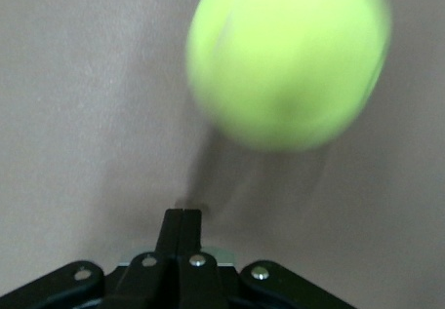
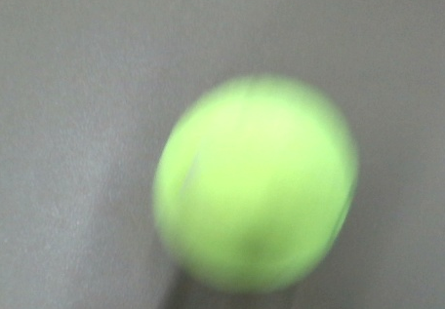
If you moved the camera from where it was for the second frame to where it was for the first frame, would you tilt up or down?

Down.

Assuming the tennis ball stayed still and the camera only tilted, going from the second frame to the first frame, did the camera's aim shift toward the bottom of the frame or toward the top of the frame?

Toward the bottom of the frame.

